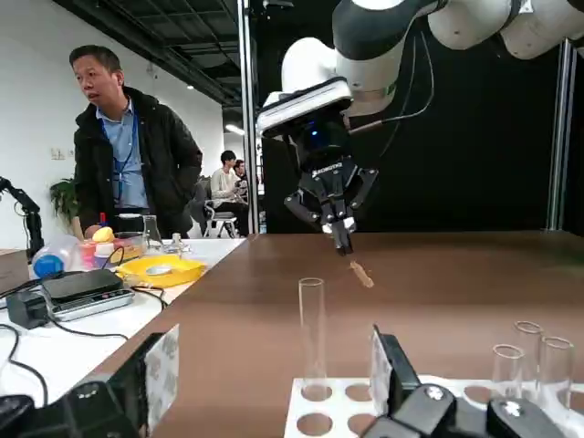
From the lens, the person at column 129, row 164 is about 137cm away.
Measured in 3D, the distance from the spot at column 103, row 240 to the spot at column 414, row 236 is 103cm.
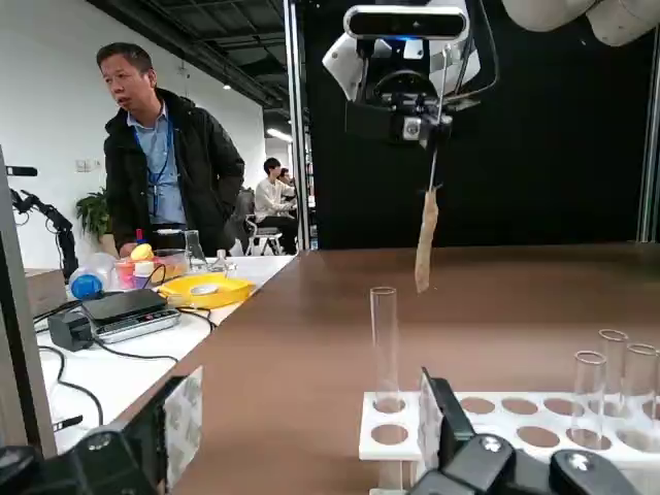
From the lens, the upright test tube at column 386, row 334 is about 29cm away.
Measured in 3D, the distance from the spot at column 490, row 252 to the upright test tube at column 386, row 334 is 110cm.
